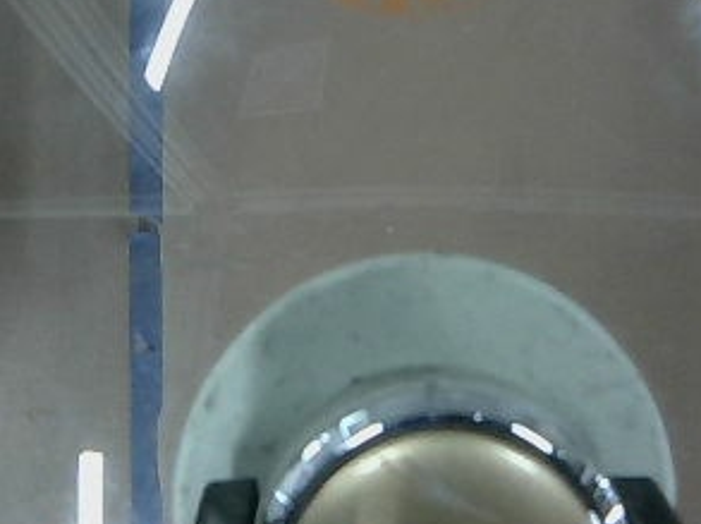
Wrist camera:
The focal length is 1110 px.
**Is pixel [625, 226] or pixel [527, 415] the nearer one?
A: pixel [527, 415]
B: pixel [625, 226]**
A

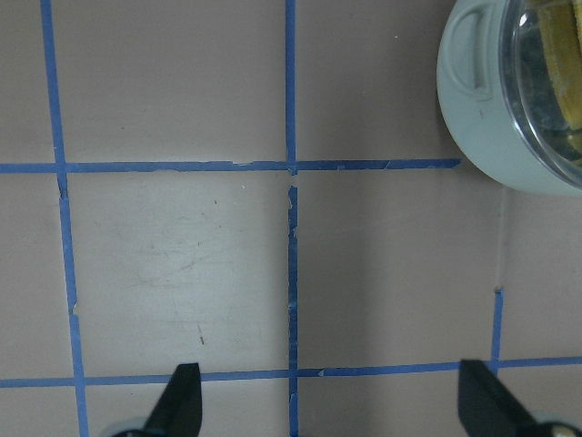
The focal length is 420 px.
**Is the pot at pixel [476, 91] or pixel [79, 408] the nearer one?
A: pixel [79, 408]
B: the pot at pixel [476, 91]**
B

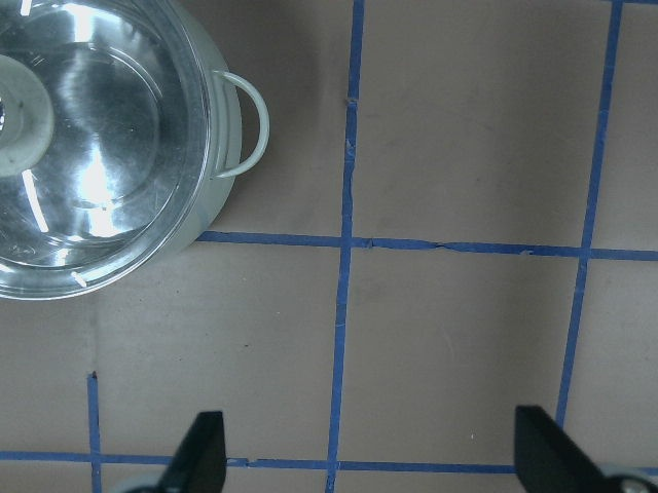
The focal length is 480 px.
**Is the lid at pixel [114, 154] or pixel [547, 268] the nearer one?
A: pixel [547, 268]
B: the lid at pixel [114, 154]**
B

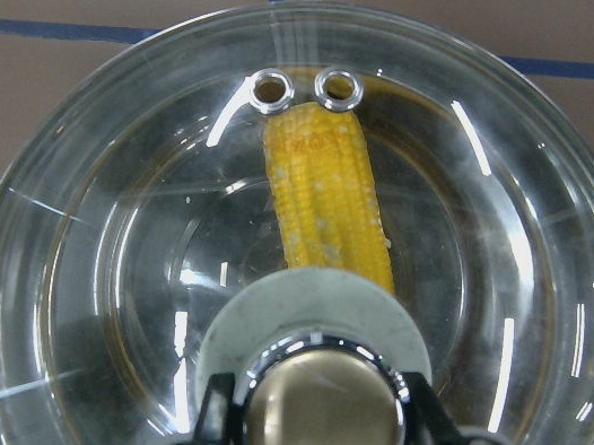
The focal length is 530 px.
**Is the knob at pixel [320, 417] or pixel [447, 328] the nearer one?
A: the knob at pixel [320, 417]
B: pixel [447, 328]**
A

